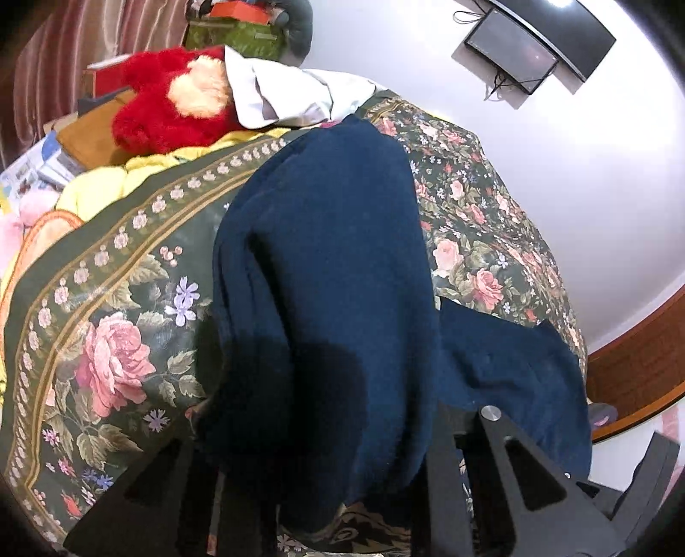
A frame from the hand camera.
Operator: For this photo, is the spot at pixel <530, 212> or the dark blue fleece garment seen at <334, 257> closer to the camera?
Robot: dark blue fleece garment seen at <334, 257>
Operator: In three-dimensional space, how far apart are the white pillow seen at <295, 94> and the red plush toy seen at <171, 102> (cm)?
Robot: 22.6
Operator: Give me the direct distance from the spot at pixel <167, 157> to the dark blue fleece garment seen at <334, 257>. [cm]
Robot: 23.1
